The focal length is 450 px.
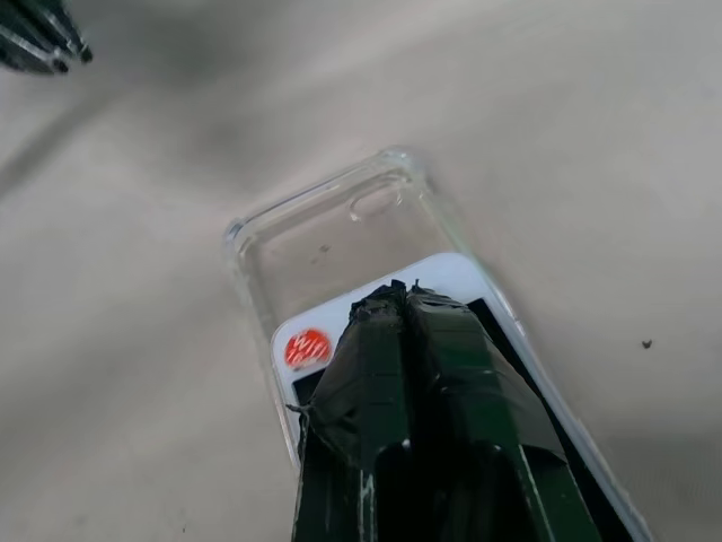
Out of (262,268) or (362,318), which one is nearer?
(362,318)

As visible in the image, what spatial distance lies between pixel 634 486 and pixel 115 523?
4.37 inches

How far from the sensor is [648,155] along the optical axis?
11.6 centimetres

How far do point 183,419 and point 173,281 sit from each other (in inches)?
1.45

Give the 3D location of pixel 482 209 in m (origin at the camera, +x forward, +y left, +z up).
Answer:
(0.119, -0.034, 0.016)

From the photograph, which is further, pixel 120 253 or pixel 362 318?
pixel 120 253

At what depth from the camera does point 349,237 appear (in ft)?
0.403

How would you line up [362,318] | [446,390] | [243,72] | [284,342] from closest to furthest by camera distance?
[446,390], [362,318], [284,342], [243,72]

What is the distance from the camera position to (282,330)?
10.9 cm

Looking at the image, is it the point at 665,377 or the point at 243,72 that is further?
the point at 243,72

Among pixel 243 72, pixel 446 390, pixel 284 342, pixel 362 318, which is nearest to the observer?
pixel 446 390

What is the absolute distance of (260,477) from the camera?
0.100 m

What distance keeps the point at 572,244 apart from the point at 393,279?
46mm

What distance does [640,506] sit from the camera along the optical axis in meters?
0.087

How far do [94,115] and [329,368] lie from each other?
130 mm

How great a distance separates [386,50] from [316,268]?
0.254 feet

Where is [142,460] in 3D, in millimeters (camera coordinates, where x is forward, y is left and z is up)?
(104, 50, -45)

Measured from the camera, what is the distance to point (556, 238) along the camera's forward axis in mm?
112

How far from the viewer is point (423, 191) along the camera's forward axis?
0.407 feet

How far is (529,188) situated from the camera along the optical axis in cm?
11.9

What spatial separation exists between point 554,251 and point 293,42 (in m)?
0.109

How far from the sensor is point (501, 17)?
0.143 m

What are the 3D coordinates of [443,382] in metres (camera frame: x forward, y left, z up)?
(0.061, -0.012, -0.015)
